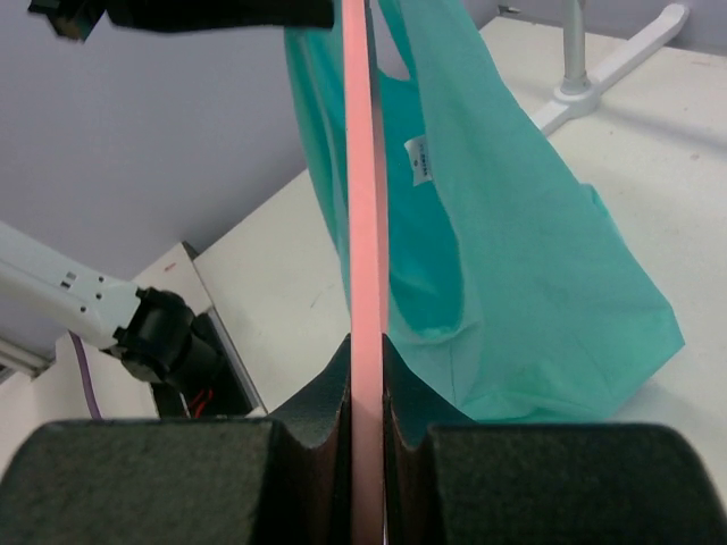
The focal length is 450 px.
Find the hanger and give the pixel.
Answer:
[366,227]

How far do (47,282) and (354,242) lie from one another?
1.389ft

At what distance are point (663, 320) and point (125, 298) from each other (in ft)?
1.587

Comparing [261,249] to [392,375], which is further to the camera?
[261,249]

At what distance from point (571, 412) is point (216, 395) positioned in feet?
1.291

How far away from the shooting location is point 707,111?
0.510 m

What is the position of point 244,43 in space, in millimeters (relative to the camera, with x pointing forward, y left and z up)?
(661, 191, 352)

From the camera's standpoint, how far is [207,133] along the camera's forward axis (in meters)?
0.701

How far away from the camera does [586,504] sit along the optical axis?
3.0 cm

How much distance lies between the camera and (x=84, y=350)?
70.9cm

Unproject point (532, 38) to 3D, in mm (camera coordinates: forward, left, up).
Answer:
(731, -264, 399)

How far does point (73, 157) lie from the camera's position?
2.038ft

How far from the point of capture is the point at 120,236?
0.716m

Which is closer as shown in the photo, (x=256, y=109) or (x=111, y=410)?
(x=111, y=410)

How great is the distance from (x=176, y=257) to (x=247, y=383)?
32.1 centimetres

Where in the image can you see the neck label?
(418, 159)

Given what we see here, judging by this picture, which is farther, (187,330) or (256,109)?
(256,109)

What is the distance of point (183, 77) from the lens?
64.2 cm

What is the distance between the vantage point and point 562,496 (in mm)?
31
